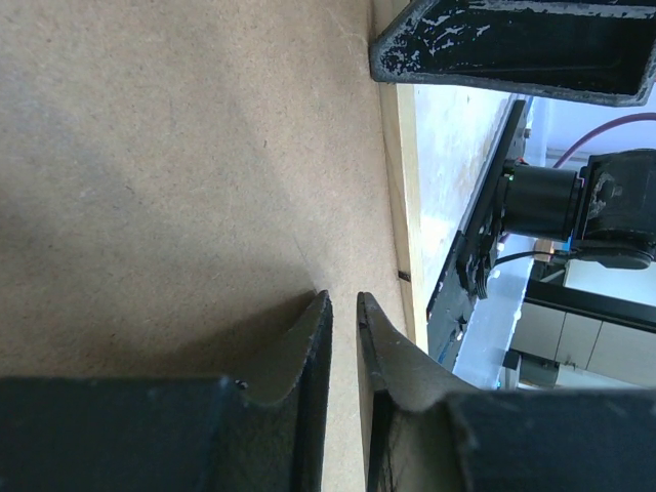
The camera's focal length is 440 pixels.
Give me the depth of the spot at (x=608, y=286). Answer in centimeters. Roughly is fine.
397

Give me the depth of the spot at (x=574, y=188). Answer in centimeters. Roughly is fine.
35

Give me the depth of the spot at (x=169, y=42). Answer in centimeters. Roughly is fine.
8

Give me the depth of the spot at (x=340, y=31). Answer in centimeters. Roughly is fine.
13

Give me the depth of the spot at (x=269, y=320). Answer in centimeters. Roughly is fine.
13

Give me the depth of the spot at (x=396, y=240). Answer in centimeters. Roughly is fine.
20

